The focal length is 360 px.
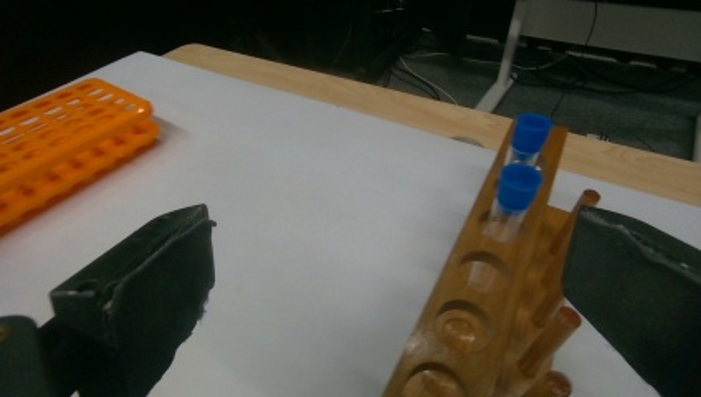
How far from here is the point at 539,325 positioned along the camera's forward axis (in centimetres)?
21.3

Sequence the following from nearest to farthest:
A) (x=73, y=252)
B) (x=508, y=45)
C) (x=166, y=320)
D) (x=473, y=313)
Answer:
1. (x=166, y=320)
2. (x=473, y=313)
3. (x=73, y=252)
4. (x=508, y=45)

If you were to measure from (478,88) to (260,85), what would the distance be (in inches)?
57.14

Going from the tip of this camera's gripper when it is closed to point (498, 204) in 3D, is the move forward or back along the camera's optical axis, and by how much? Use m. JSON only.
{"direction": "forward", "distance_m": 0.046}

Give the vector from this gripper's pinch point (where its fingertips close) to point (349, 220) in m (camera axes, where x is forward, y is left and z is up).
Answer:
(0.190, 0.009, -0.013)

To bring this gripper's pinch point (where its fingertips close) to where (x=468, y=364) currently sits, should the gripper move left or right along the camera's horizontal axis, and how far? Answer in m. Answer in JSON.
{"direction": "right", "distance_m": 0.036}

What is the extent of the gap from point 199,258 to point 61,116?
404mm

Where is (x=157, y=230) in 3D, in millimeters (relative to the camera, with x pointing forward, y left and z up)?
(69, 37, -6)

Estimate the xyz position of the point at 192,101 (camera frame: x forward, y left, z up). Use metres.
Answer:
(0.463, 0.203, 0.124)

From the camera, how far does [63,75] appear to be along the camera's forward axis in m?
1.00

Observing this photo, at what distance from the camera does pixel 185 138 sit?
0.41 metres

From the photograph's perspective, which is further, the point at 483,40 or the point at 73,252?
the point at 483,40

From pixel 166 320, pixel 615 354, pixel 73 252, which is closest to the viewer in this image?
pixel 166 320

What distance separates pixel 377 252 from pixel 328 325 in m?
0.07

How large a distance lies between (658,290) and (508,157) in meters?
0.14

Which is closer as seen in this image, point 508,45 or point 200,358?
point 200,358

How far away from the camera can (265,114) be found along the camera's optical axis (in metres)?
0.43

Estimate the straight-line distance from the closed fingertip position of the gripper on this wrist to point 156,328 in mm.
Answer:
67

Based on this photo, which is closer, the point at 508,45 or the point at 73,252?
the point at 73,252

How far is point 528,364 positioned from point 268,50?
5.376 ft

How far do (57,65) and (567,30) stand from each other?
1723 millimetres

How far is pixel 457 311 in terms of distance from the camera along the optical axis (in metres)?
0.15

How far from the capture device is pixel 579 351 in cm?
21.3

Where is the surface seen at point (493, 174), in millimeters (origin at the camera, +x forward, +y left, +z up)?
(208, -83, 14)

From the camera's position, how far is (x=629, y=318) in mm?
67

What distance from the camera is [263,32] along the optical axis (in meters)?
1.57

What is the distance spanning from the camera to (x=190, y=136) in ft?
1.34
